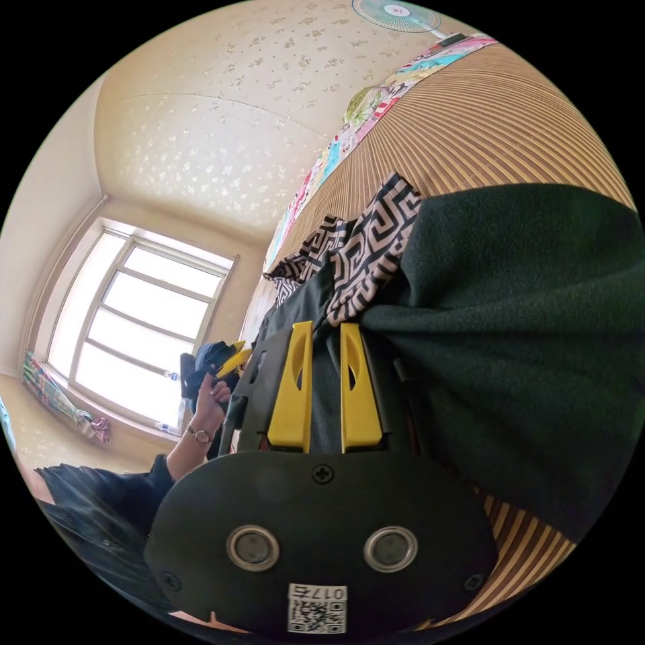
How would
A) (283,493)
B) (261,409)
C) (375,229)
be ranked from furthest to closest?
1. (375,229)
2. (261,409)
3. (283,493)

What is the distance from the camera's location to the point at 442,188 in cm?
13.4

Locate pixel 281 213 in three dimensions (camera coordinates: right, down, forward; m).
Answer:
(-0.463, -1.284, 1.816)

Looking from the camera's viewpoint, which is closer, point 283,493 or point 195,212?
point 283,493

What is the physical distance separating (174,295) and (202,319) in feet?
1.656

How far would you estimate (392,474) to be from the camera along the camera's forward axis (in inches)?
1.71

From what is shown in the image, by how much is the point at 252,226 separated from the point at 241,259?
0.438 metres

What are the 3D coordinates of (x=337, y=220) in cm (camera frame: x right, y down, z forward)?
(2.3, -18.9, 29.4)

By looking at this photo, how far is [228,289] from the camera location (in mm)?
2045

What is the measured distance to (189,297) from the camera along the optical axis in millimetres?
2001

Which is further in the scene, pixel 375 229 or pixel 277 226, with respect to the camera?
pixel 277 226

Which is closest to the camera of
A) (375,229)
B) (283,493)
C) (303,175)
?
(283,493)

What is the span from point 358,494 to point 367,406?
3.5 cm

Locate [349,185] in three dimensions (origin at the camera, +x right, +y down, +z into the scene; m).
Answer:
(0.061, -0.355, 0.383)

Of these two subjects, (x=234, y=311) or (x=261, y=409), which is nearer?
(x=261, y=409)

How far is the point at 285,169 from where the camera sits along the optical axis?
4.363 feet

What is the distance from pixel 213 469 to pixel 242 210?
2.437 m

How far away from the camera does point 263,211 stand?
1821mm

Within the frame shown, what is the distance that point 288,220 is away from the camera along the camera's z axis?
124.2 centimetres

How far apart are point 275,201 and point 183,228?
1.338 metres

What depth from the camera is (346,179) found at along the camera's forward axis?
0.420 meters

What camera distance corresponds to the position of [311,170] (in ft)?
4.304

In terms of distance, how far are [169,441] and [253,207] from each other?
263.9cm
